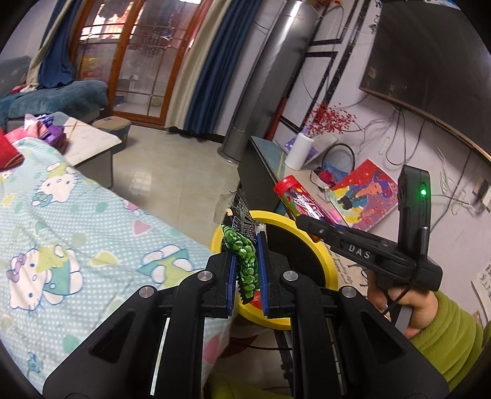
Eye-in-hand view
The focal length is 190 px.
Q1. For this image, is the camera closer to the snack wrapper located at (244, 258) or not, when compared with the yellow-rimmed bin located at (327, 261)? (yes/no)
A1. Yes.

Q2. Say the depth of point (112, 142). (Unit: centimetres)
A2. Approx. 62.3 centimetres.

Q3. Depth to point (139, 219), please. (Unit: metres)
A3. Approx. 0.235 metres.

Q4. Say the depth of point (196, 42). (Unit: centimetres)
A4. Approx. 130.6 centimetres.

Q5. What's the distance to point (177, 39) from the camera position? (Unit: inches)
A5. Approx. 58.6 inches.

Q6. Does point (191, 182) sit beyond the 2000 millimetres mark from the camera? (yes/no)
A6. No.

